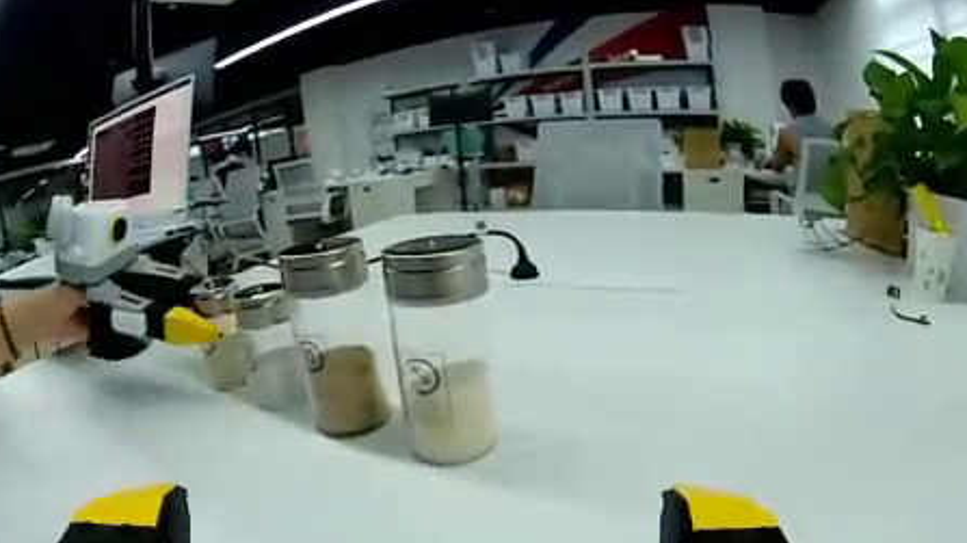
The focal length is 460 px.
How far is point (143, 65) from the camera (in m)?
0.661
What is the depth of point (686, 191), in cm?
247.8
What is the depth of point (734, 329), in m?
0.356
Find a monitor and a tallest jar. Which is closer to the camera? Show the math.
Monitor: at (137, 165), depth ≈ 65.9 cm
Tallest jar: at (334, 316), depth ≈ 26.4 cm
Compare the depths: 26.4 < 65.9
Answer: tallest jar
